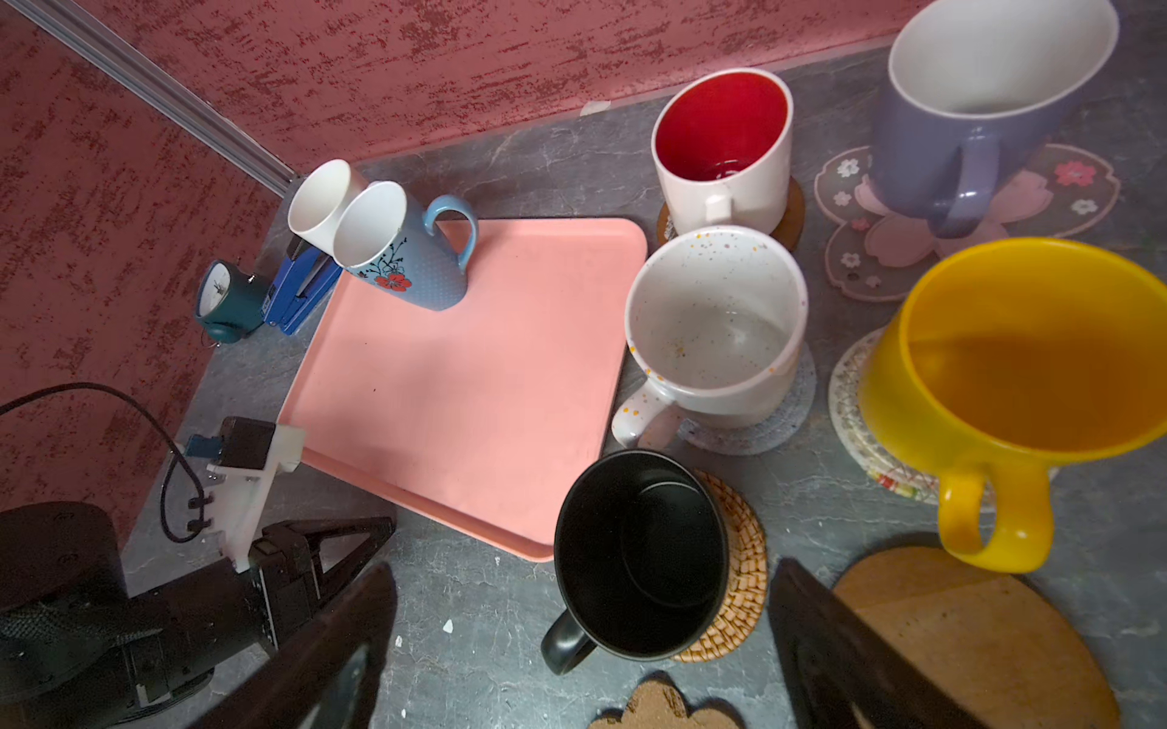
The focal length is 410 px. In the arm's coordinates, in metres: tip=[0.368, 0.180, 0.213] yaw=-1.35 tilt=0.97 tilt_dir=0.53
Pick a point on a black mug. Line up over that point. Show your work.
Black mug: at (642, 540)
Going straight down, the gripper lands at: (697, 568)
Offset right in the image ≈ -0.033 m
Offset up in the image ≈ 0.016 m
Image right, in the arm's axes = (cos(yaw), sin(yaw)) = (cos(-1.35), sin(-1.35)) = (0.219, -0.976)
Image up, in the arm's axes = (-sin(yaw), cos(yaw)) = (0.976, 0.219)
Move = offset right · image right + offset up · image up = -0.033 · (0.219, -0.976) + 0.016 · (0.976, 0.219) = (0.008, 0.036) m
Target = tip + move = (0.368, 0.180) + (0.008, 0.036) = (0.376, 0.216) m
Distance to move = √(0.008² + 0.036²) = 0.037 m
Lined up to begin with (within 0.02 m)? 0.037 ≥ 0.02, so no
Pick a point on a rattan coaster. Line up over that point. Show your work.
Rattan coaster: at (743, 603)
Going straight down, the gripper lands at: (697, 568)
Offset right in the image ≈ 0.023 m
Offset up in the image ≈ -0.018 m
Image right, in the arm's axes = (cos(yaw), sin(yaw)) = (cos(-1.35), sin(-1.35)) = (0.219, -0.976)
Image up, in the arm's axes = (-sin(yaw), cos(yaw)) = (0.976, 0.219)
Move = offset right · image right + offset up · image up = 0.023 · (0.219, -0.976) + (-0.018) · (0.976, 0.219) = (-0.013, -0.026) m
Target = tip + move = (0.368, 0.180) + (-0.013, -0.026) = (0.355, 0.154) m
Distance to move = √((-0.013)² + (-0.026)²) = 0.029 m
Lined up to begin with (within 0.02 m)? 0.029 ≥ 0.02, so no
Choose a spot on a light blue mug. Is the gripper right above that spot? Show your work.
Light blue mug: at (391, 246)
Going straight down, the gripper lands at: (697, 568)
Offset right in the image ≈ -0.197 m
Offset up in the image ≈ 0.221 m
Image right, in the arm's axes = (cos(yaw), sin(yaw)) = (cos(-1.35), sin(-1.35)) = (0.219, -0.976)
Image up, in the arm's axes = (-sin(yaw), cos(yaw)) = (0.976, 0.219)
Move = offset right · image right + offset up · image up = -0.197 · (0.219, -0.976) + 0.221 · (0.976, 0.219) = (0.173, 0.241) m
Target = tip + move = (0.368, 0.180) + (0.173, 0.241) = (0.541, 0.421) m
Distance to move = √(0.173² + 0.241²) = 0.297 m
Lined up (within 0.02 m)? 0.297 ≥ 0.02, so no
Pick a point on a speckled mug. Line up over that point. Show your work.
Speckled mug: at (715, 312)
Going straight down, the gripper lands at: (697, 568)
Offset right in the image ≈ 0.034 m
Offset up in the image ≈ 0.152 m
Image right, in the arm's axes = (cos(yaw), sin(yaw)) = (cos(-1.35), sin(-1.35)) = (0.219, -0.976)
Image up, in the arm's axes = (-sin(yaw), cos(yaw)) = (0.976, 0.219)
Move = offset right · image right + offset up · image up = 0.034 · (0.219, -0.976) + 0.152 · (0.976, 0.219) = (0.156, 0.000) m
Target = tip + move = (0.368, 0.180) + (0.156, 0.000) = (0.524, 0.180) m
Distance to move = √(0.156² + 0.000²) = 0.156 m
Lined up to begin with (within 0.02 m)? 0.156 ≥ 0.02, so no
